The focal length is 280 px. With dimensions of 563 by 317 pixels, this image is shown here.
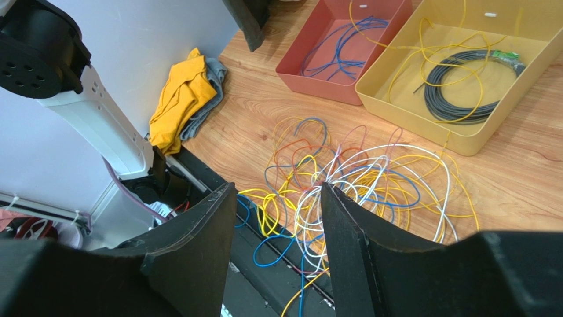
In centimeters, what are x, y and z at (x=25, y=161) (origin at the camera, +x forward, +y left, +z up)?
(66.1, 59.4, -0.9)

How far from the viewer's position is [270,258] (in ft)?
1.471

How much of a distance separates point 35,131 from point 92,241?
301mm

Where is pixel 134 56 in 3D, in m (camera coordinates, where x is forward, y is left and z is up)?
(0.730, 0.372, 0.262)

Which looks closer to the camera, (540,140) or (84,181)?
(540,140)

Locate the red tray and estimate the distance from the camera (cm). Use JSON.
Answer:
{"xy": [310, 82], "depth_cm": 50.3}

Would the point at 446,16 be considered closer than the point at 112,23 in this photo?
Yes

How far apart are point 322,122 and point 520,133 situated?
27.7cm

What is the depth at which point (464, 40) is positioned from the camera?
1.426 ft

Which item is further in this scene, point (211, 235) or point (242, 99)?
point (242, 99)

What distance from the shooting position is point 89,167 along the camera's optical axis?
2.488 feet

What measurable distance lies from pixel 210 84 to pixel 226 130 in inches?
5.23

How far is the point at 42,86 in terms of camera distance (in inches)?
12.00

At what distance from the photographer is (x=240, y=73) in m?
0.720

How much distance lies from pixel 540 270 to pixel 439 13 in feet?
1.778

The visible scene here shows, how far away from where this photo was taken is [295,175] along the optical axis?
493 millimetres

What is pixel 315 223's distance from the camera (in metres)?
0.434

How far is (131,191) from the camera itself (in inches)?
19.84

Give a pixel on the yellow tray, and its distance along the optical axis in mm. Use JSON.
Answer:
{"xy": [423, 129], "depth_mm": 382}
